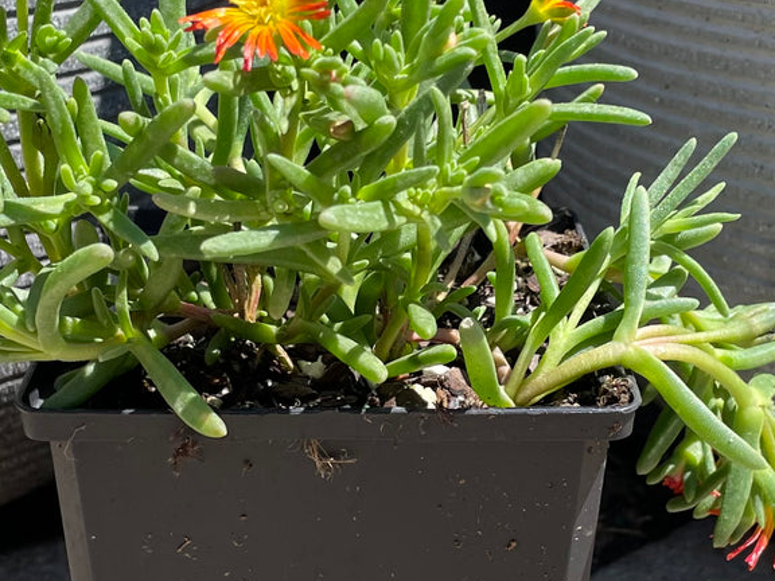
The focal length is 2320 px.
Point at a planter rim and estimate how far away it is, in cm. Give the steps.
Pixel: (331, 421)
Edges: (22, 417), (631, 421)
Apparent span = √((631 - 22)² + (421 - 417)²) = 609 px
Real span ≈ 11.6 cm
Distance from the camera = focal length × real span / apparent span = 2320 × 11.6 / 609 = 44.2 cm
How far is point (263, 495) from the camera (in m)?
0.454
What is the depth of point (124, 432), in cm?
44.4
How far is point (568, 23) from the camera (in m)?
0.456
